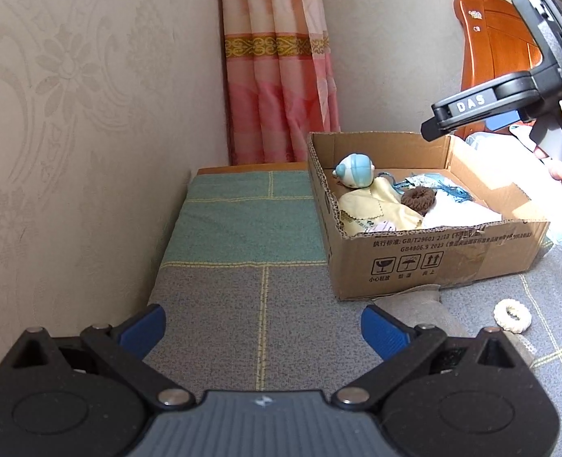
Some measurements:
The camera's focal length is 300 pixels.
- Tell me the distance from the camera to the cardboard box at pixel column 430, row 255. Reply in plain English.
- That's 24.2 centimeters.
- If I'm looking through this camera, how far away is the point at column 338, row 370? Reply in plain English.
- Roughly 21.8 centimeters.
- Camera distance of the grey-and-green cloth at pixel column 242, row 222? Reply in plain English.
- The grey-and-green cloth at pixel column 242, row 222 sits about 37.2 centimeters away.
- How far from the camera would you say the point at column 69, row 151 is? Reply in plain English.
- I'd estimate 17.9 centimeters.
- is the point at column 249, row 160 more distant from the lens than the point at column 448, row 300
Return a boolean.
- true
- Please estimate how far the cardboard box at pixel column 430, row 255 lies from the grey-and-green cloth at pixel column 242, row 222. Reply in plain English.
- 22.2 centimeters or so.
